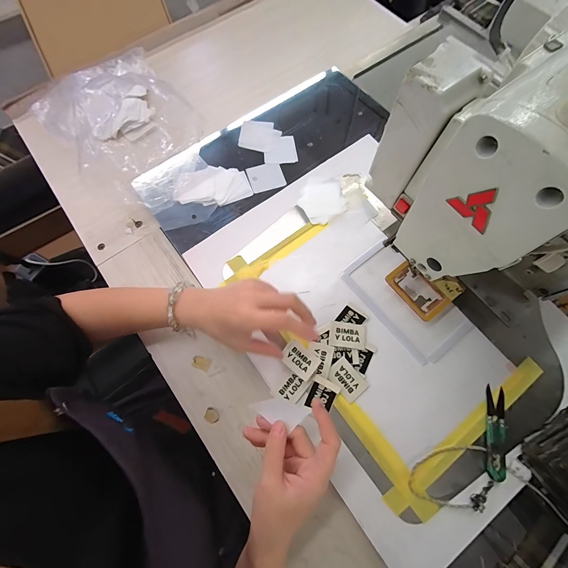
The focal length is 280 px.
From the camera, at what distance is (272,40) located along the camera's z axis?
0.598 metres

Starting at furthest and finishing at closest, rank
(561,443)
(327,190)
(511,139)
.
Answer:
(327,190) → (561,443) → (511,139)

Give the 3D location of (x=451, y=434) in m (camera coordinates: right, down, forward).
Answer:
(0.206, 0.186, 0.342)

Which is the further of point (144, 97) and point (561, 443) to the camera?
point (144, 97)

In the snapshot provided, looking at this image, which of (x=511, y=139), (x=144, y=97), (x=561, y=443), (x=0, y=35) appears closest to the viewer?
(x=511, y=139)

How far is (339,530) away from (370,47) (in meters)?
0.842

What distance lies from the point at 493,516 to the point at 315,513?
20.3cm

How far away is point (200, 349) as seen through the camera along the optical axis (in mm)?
397

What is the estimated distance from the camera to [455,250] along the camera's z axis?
0.262 meters

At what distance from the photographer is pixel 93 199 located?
1.578 feet

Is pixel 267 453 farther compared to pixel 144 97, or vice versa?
pixel 144 97

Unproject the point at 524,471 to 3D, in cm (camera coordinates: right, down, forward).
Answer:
(28.1, 22.0, 32.4)

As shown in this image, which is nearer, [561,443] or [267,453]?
[267,453]

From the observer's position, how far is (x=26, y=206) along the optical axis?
0.765m

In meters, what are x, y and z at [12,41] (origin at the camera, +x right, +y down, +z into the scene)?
(-0.651, -0.581, 0.665)

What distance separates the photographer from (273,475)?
258 mm

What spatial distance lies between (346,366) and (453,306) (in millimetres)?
178

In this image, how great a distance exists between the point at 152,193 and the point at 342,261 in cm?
33.4

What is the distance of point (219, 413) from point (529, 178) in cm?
39.3

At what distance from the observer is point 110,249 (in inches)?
17.71

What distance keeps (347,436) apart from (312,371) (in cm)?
8.9

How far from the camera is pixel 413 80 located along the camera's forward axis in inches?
7.99

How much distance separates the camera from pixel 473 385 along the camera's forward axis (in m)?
0.361
